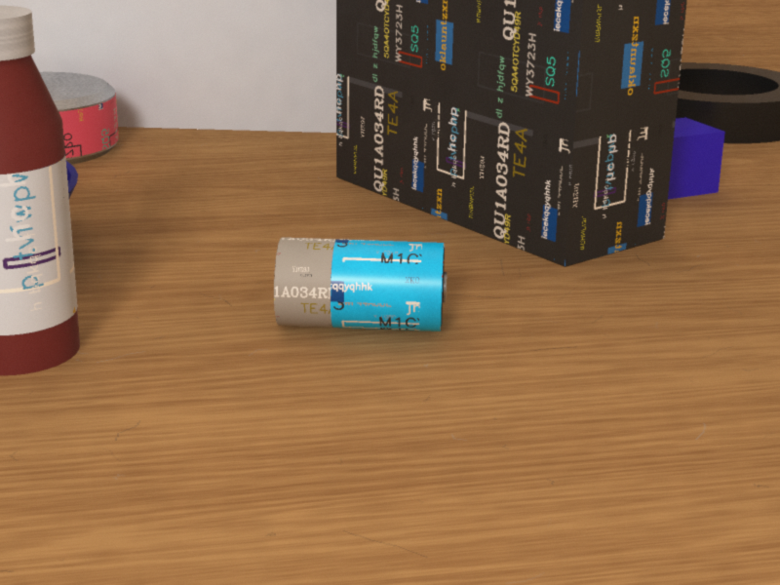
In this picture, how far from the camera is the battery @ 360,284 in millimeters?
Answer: 467 mm
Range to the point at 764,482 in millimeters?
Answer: 383 mm
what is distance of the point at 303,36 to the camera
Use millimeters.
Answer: 740 mm
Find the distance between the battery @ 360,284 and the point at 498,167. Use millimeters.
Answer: 130 mm
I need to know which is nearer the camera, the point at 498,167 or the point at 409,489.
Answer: the point at 409,489
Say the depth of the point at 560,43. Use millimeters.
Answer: 525 mm
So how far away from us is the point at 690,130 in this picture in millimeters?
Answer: 648 mm
